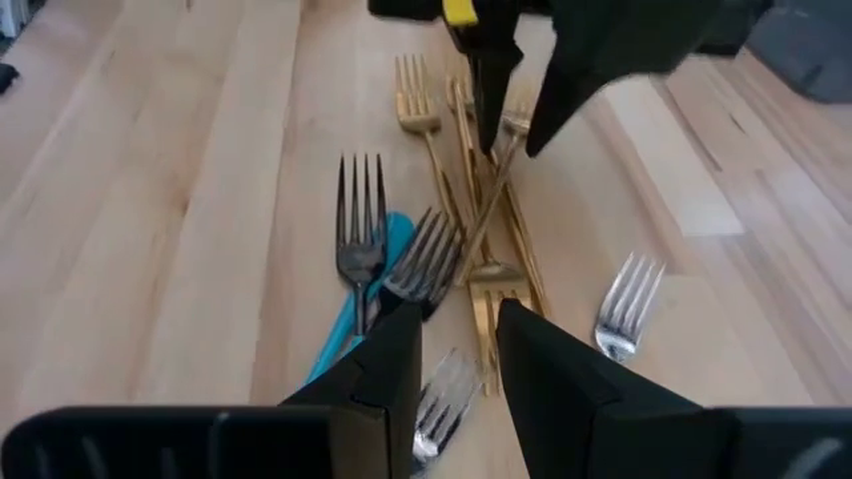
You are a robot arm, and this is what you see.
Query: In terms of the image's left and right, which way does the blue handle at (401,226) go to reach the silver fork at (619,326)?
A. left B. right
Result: B
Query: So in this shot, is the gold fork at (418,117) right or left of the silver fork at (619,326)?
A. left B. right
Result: A
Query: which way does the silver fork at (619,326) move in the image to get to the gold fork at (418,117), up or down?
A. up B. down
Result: A
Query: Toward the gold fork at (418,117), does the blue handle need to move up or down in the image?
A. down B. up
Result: B
